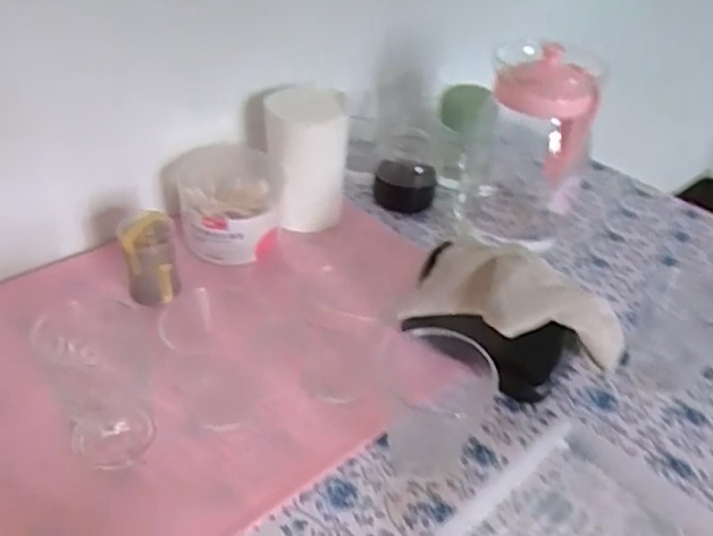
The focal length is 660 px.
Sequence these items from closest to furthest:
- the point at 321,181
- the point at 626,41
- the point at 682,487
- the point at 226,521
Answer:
the point at 226,521 < the point at 682,487 < the point at 321,181 < the point at 626,41

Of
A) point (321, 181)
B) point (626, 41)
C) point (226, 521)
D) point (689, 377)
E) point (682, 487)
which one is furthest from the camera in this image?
point (626, 41)

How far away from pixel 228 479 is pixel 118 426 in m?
0.09

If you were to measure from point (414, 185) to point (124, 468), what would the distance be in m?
0.43

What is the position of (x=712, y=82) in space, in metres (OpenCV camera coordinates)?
(0.862, -0.449, 1.588)

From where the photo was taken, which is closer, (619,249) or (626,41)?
(619,249)

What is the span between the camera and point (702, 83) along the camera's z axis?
1577 millimetres

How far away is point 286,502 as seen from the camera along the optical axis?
0.44 m

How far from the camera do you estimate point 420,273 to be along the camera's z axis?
1.868 ft

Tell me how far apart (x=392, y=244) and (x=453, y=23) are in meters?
0.52

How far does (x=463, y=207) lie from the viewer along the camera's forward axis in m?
0.75

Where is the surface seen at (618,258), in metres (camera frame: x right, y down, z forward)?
(0.286, -0.011, 0.718)

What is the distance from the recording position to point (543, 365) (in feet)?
1.74

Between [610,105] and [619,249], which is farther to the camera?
[610,105]

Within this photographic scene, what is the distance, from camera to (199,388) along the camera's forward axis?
1.638 ft

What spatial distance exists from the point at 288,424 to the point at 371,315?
0.12m

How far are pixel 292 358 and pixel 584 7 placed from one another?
1.02 meters

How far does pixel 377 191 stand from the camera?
750 millimetres

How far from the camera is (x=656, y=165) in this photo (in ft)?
5.67

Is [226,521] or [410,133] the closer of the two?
[226,521]

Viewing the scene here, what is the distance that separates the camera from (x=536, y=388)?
0.53 m

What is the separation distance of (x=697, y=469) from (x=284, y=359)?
1.076ft

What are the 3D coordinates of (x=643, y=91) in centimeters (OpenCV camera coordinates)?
(65.7, -40.4, 150.2)
